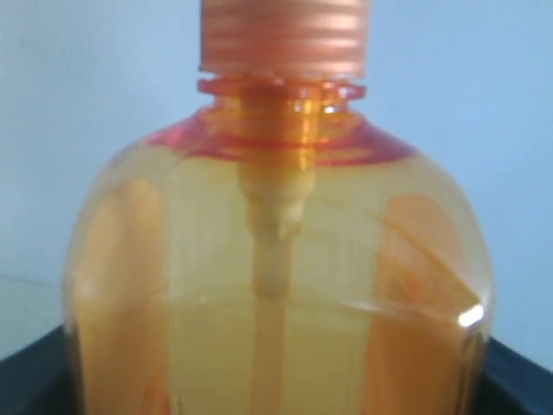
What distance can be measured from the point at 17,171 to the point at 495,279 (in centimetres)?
58.7

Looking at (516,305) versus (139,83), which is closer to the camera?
(139,83)

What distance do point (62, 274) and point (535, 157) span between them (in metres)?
0.580

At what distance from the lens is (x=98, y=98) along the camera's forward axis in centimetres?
46.3

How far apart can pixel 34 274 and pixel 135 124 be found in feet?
0.824

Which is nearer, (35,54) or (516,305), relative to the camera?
(35,54)

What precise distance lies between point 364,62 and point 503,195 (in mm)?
224

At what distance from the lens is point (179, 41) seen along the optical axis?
0.437 metres

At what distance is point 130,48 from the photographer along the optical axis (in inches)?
17.40

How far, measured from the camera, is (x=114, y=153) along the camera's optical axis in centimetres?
48.4

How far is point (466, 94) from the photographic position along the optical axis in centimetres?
44.9

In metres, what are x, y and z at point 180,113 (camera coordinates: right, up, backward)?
(-0.104, 0.083, -0.465)

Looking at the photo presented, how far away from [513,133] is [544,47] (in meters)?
0.090

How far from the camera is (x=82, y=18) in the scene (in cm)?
43.3

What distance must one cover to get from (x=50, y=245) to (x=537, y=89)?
1.913ft

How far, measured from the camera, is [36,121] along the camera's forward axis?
1.566 ft

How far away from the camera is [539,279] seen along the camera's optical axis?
0.532 meters

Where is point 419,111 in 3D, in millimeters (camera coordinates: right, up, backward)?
(154, 83, -457)

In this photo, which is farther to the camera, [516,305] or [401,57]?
[516,305]

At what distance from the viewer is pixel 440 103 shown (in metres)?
0.453

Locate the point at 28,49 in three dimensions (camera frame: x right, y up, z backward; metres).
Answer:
(-0.257, 0.146, -0.448)
